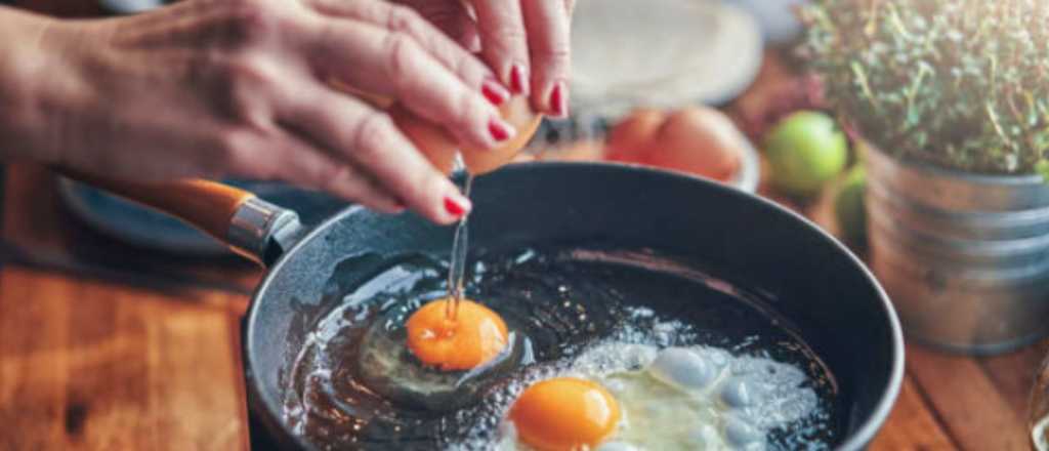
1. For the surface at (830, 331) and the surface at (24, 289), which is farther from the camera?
the surface at (24, 289)
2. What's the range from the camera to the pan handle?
71.0 cm
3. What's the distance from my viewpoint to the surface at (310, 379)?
71.6 cm
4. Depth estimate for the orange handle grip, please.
71.6 cm
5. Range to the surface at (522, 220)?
79.6 cm
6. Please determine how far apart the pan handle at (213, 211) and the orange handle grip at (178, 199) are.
1.9 cm
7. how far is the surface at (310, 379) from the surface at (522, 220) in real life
14.0 cm
